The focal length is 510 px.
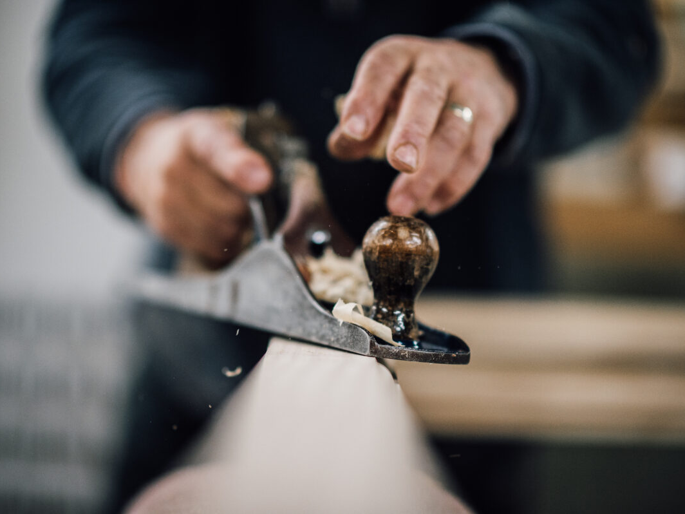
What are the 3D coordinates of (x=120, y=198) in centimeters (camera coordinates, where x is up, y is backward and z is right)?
(9, -78, -35)

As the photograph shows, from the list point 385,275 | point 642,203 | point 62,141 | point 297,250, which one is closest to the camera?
point 385,275

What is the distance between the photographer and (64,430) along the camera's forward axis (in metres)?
1.27

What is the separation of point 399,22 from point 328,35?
19 centimetres

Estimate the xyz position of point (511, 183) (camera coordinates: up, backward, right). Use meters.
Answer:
(0.13, -0.89, 0.30)

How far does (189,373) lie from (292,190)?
0.59 feet

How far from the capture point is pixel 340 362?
24 centimetres

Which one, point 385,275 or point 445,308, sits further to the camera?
point 445,308

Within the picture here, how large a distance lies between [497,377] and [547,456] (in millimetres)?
268

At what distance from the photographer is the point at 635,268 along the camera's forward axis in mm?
1520

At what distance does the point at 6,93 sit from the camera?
5.07ft

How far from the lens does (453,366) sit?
2.94 ft

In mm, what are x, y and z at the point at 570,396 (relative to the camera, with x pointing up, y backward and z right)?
(-285, -1042, 465)

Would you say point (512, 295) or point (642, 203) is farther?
point (642, 203)

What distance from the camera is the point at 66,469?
4.12 ft

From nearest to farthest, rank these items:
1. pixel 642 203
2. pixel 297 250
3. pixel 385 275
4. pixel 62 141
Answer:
pixel 385 275 → pixel 297 250 → pixel 62 141 → pixel 642 203

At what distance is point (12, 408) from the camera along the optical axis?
49.3 inches

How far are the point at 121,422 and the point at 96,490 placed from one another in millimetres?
338

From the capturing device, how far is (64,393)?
1.29m

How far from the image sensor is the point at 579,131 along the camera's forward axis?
0.55 m

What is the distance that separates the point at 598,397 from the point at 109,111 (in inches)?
41.1

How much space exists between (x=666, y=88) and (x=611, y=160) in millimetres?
242

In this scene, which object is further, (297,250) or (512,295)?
(512,295)
